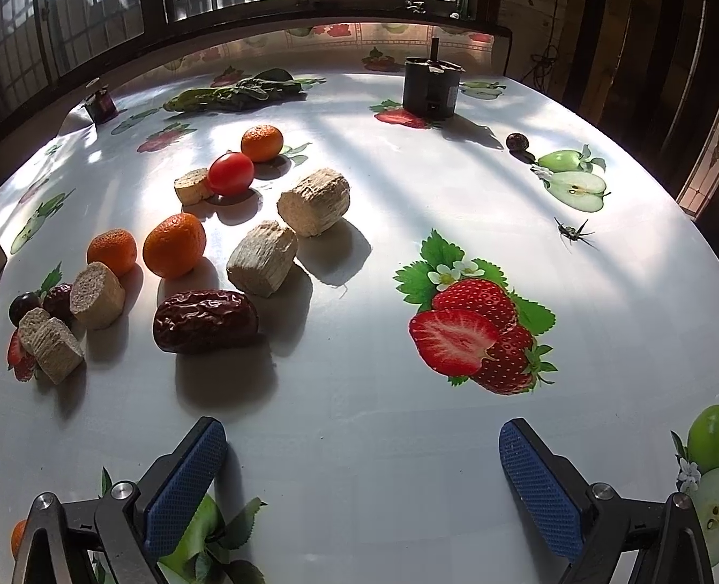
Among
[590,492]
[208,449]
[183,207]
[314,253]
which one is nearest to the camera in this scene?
[590,492]

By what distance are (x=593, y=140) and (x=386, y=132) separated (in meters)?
0.20

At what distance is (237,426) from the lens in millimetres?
109

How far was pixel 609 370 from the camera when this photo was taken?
122mm

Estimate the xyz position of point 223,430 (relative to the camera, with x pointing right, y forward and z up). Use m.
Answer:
(-0.049, 0.103, -0.048)

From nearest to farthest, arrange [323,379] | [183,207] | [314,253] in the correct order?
1. [323,379]
2. [314,253]
3. [183,207]

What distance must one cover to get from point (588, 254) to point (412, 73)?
245mm

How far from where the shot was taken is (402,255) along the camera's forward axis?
6.50 inches

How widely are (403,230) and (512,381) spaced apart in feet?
0.33

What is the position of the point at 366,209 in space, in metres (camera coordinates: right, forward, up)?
(0.004, 0.191, 0.049)

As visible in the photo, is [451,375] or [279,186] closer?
[451,375]

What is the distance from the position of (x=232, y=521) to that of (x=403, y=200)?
18.9cm

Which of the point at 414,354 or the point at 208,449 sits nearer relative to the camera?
the point at 208,449

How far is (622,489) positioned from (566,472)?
6.7 cm

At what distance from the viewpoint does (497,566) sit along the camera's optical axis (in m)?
0.07

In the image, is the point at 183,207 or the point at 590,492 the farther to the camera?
the point at 183,207

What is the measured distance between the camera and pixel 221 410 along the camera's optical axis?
0.370ft

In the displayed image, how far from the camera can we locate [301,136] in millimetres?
264

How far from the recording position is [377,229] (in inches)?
7.03

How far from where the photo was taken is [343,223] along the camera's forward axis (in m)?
0.18

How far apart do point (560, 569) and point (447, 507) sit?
0.181 ft

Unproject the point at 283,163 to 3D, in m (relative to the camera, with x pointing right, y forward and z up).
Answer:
(-0.057, 0.231, 0.098)

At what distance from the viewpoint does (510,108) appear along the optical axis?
33.4 centimetres
